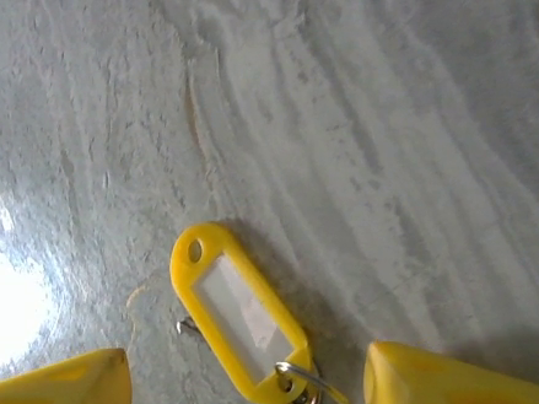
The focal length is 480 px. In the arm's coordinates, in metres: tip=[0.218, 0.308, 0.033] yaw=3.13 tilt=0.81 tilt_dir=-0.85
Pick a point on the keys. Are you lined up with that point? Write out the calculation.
Keys: at (238, 321)
Going straight down, the gripper lands at: (286, 354)
Gap right in the image ≈ -0.014 m
Gap up in the image ≈ 0.006 m
Image right, in the arm's axes = (cos(yaw), sin(yaw)) = (cos(3.13), sin(3.13)) = (-1.000, 0.012)
Image up, in the arm's axes = (-sin(yaw), cos(yaw)) = (-0.012, -1.000)
Move = gap right * image right + gap up * image up = -0.014 * (-1.000, 0.012) + 0.006 * (-0.012, -1.000) = (0.014, -0.006) m
Target = tip + move = (0.218, 0.308) + (0.014, -0.006) = (0.232, 0.302) m
Distance to move = sqrt(0.014^2 + (-0.006)^2) = 0.015 m
Lined up (within 0.02 m)? 0.015 < 0.02, so yes
